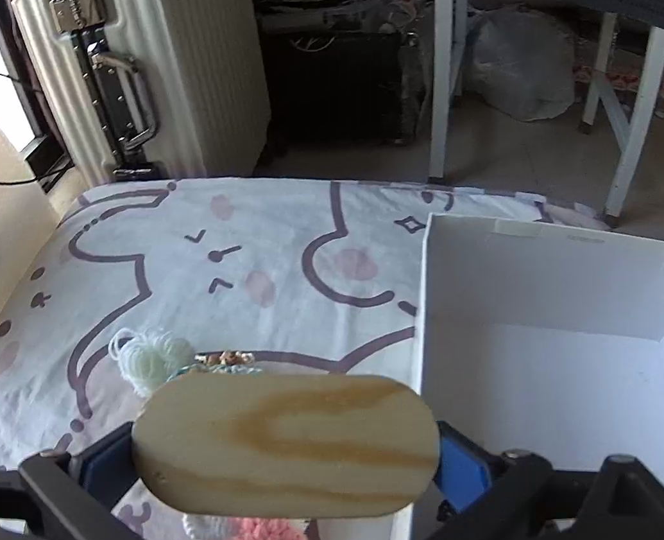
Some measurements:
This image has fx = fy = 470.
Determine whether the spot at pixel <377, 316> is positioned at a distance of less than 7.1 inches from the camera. Nope.
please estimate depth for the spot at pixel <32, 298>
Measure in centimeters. Maybe 47 centimeters.
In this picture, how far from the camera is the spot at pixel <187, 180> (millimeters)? About 574 millimeters from the camera.
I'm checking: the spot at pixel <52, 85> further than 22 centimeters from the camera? Yep.
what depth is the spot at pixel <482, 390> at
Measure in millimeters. Roughly 361 millimeters from the viewpoint.
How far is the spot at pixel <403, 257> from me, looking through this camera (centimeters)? About 48 centimeters.
